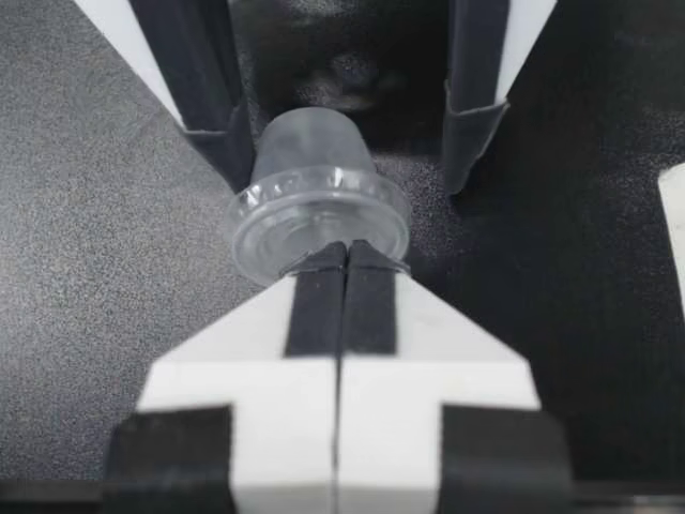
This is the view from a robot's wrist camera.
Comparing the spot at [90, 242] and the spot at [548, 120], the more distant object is the spot at [90, 242].
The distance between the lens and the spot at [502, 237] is 18.3 centimetres.
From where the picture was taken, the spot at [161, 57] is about 13.3 centimetres away.
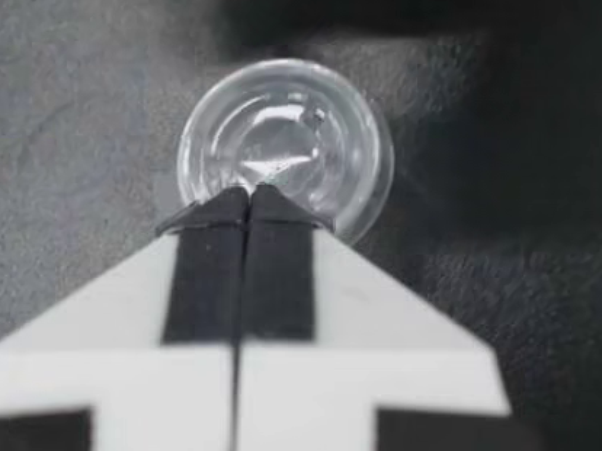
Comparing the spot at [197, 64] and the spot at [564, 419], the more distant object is the spot at [197, 64].
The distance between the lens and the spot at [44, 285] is 23.7 centimetres.
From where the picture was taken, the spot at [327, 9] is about 24.2 centimetres away.
